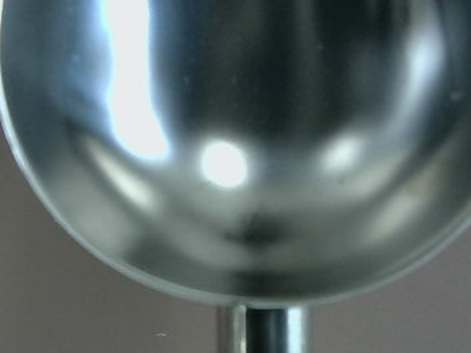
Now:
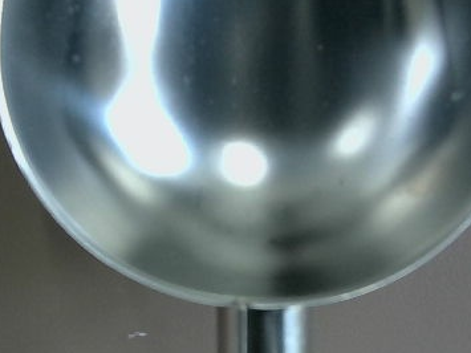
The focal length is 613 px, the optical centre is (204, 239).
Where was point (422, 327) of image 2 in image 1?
hidden
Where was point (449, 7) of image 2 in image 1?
moved
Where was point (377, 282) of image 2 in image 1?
moved
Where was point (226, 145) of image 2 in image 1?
moved
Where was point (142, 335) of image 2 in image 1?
[165, 335]
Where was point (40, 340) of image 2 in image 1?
[115, 331]
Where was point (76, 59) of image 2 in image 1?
moved
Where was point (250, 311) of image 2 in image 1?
moved
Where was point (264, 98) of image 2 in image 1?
moved
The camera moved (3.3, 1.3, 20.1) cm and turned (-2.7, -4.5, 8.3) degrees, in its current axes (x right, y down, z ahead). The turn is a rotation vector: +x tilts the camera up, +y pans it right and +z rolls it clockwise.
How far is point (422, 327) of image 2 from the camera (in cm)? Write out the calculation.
Same point in image 1: hidden, so can't triangulate
Estimated depth ≈ 18.8 cm
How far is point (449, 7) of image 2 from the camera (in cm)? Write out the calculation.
Same point in image 1: it moved, so can't triangulate
Estimated depth ≈ 12.6 cm
